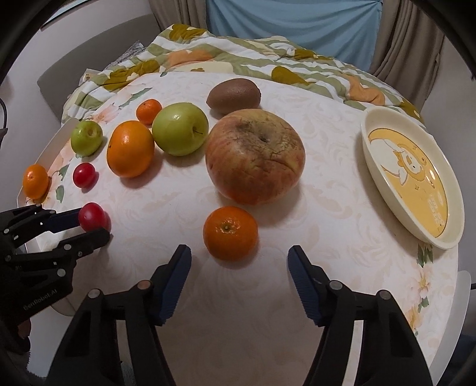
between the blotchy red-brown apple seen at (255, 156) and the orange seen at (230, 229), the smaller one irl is the orange.
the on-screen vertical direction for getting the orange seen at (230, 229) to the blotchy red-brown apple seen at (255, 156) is up
